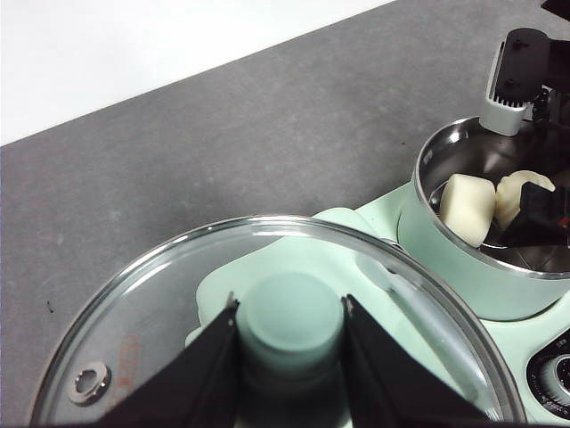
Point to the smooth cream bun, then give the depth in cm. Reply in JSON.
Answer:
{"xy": [468, 208], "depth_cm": 32.5}

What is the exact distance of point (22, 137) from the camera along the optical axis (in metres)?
0.566

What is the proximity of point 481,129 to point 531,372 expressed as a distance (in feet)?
0.640

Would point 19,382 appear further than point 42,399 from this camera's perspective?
Yes

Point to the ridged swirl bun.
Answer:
(517, 189)

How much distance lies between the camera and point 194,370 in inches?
3.24

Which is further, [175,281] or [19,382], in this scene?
[19,382]

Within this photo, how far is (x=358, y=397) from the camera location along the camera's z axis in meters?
0.098

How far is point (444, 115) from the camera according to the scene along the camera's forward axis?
56.5 cm

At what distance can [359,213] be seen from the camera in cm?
41.5

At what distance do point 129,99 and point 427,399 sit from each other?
24.91 inches

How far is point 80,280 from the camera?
43.6 centimetres

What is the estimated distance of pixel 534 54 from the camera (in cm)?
26.6

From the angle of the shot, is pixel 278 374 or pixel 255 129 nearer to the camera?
pixel 278 374

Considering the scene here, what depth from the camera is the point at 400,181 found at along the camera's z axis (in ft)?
1.642

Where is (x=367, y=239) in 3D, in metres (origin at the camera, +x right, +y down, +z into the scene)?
(0.036, 0.012, 0.191)

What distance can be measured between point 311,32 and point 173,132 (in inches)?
12.13

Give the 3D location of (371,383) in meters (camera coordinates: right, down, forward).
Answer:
(0.016, 0.035, 0.084)

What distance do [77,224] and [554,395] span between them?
49.3cm
